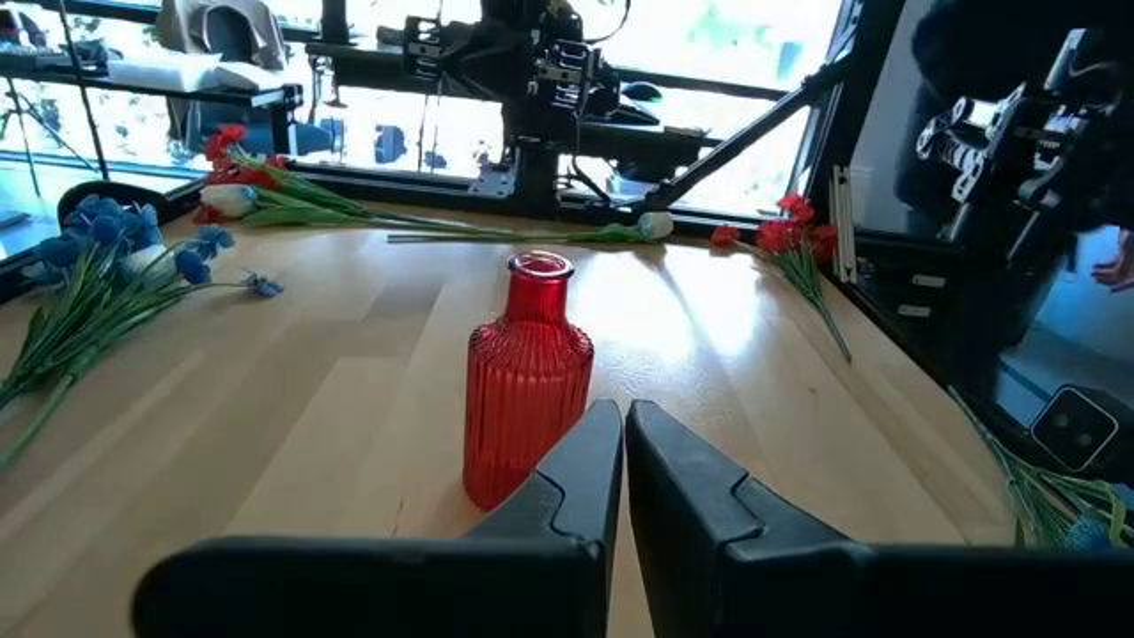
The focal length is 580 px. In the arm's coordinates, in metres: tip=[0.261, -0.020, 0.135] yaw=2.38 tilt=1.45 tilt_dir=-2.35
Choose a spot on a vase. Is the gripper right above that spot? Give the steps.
Vase: at (528, 376)
Spot straight below the gripper: below the image
Gap right in the image ≈ -0.020 m
Gap up in the image ≈ 0.127 m
Image right, in the arm's axes = (cos(yaw), sin(yaw)) = (cos(2.38), sin(2.38)) = (-0.724, 0.690)
Image up, in the arm's axes = (-sin(yaw), cos(yaw)) = (-0.690, -0.724)
Move = gap right × image right + gap up × image up = -0.020 × (-0.724, 0.690) + 0.127 × (-0.690, -0.724) = (-0.073, -0.106) m
New position = tip + move = (0.261, -0.020) + (-0.073, -0.106) = (0.188, -0.126) m
Length of the move = √((-0.073)² + (-0.106)²) = 0.129 m
Lined up (within 0.02 m)? 0.129 ≥ 0.02, so no
